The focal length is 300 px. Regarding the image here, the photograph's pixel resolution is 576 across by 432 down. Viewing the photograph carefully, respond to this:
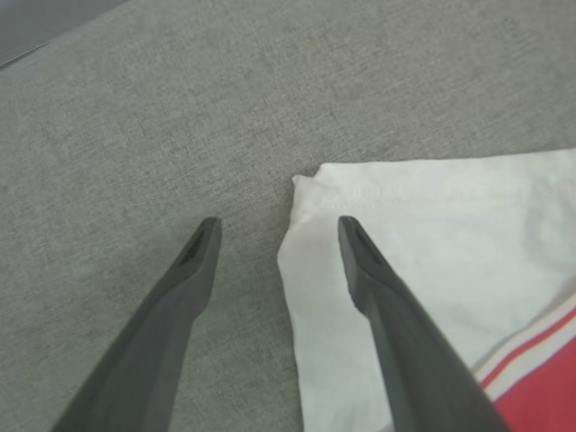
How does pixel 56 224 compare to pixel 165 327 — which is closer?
pixel 165 327

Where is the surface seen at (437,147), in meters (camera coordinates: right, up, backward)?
(0.062, 0.029, -0.124)

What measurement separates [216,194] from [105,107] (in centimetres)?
6.2

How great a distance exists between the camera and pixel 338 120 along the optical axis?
4.77 inches

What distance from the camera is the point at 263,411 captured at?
121 millimetres

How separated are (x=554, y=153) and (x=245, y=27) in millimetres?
144

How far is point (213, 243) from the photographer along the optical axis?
9.6cm

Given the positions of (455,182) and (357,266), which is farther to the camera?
(455,182)

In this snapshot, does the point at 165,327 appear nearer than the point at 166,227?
Yes

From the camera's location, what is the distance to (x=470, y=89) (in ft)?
0.41

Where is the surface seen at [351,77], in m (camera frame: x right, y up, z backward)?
(0.027, 0.059, -0.123)

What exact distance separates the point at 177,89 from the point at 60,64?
0.196 feet

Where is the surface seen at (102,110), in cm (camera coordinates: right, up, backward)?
(-7.9, 4.5, -11.8)

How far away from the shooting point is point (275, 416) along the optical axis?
0.12 meters

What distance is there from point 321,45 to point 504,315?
0.14 metres

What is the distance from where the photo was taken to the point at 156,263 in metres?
0.12

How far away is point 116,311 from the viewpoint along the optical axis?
0.11m

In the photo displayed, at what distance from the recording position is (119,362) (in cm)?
5.5

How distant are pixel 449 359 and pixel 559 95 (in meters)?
0.14

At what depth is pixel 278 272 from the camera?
0.12 metres

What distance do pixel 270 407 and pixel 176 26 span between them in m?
0.17
